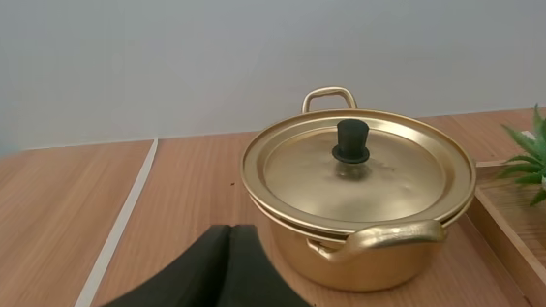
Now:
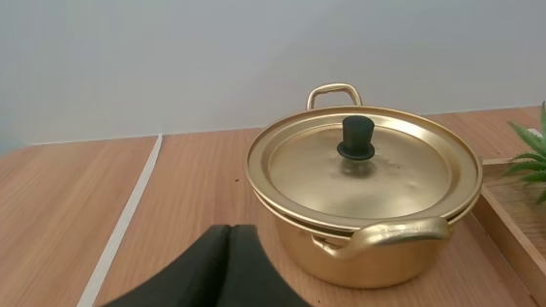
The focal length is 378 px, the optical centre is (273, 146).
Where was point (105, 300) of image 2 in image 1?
[101, 302]
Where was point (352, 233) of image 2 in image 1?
[347, 237]
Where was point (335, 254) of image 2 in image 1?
[330, 257]
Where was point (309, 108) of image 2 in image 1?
[304, 112]
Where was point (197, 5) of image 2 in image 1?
[192, 9]
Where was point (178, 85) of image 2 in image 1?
[174, 89]
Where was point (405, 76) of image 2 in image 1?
[399, 80]
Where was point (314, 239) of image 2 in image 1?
[309, 243]
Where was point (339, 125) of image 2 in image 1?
[334, 128]
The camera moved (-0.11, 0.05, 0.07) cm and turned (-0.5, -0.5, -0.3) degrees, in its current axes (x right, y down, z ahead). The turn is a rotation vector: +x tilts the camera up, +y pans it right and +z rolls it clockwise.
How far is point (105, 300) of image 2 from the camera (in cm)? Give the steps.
Match in image 1: (101, 302)
Lens distortion: small
Without the rotation = (101, 302) rotated by (0.5, 0.5, 0.3) degrees = (105, 297)
Parallax in y = 297 - 300 = -3 px, too small to triangulate
Depth ≈ 27.6 cm
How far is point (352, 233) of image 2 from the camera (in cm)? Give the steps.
Match in image 1: (347, 237)
Lens distortion: small
Without the rotation = (347, 237) rotated by (0.5, 0.5, 0.3) degrees = (350, 234)
Parallax in x = 350 - 352 = -2 px, too small to triangulate
Depth ≈ 22.1 cm
